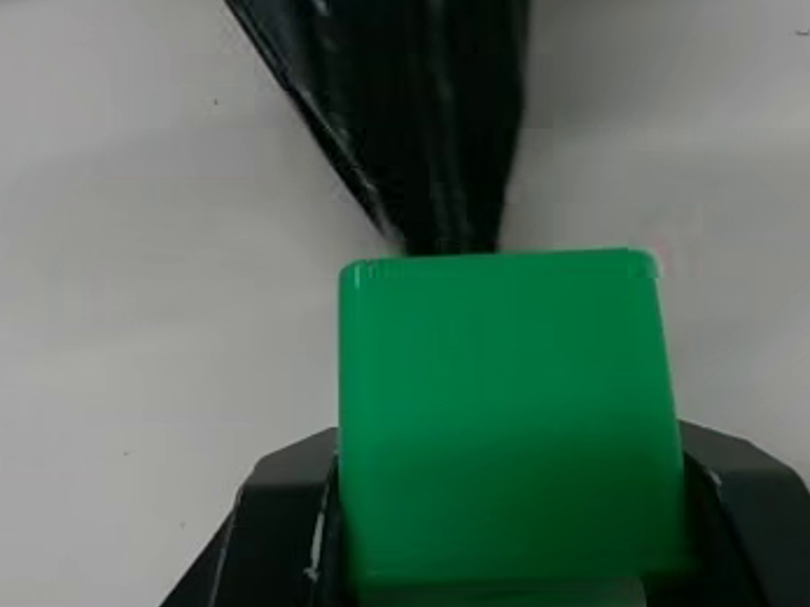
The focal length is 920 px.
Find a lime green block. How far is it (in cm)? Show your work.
Pixel: (510, 454)
Edge pixels: (340, 437), (676, 423)
Size in the image = sqrt((676 - 340)^2 + (437 - 423)^2) = 336 px
Real size: about 2.7 cm
Distance = focal length * real size / size in the image = 920 * 2.7 / 336 = 7.4 cm
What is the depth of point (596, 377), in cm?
7.6
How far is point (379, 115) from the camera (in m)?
0.079
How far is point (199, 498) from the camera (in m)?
0.101
